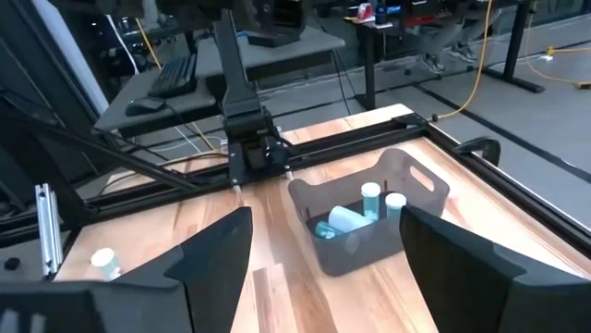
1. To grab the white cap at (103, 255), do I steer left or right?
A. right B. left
B
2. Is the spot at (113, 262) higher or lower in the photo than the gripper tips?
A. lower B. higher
A
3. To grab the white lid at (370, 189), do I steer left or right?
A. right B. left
A
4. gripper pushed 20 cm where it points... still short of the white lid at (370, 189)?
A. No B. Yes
B
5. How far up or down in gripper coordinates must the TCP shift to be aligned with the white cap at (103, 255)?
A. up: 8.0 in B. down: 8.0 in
B
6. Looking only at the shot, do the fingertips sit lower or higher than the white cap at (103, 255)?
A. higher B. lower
A
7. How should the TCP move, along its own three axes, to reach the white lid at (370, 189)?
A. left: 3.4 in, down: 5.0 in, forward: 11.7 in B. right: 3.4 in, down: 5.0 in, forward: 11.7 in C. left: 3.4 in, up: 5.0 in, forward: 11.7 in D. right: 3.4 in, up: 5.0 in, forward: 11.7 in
B
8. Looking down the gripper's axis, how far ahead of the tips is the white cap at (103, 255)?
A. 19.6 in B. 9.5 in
B
